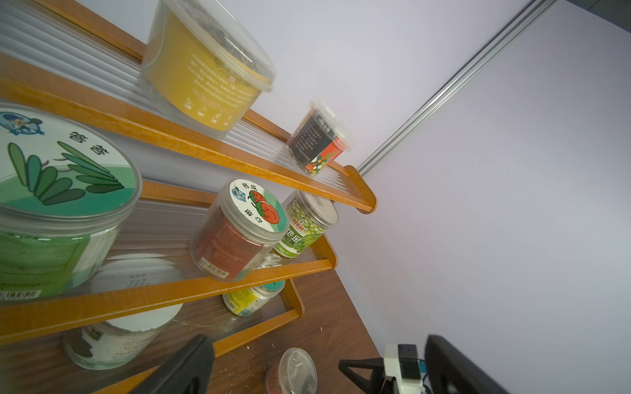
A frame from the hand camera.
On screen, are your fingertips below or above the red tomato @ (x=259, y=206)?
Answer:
below
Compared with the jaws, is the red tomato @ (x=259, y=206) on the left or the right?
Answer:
left
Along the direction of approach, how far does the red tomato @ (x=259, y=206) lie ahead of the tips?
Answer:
0.159 metres
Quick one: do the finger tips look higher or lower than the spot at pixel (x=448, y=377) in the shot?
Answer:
higher
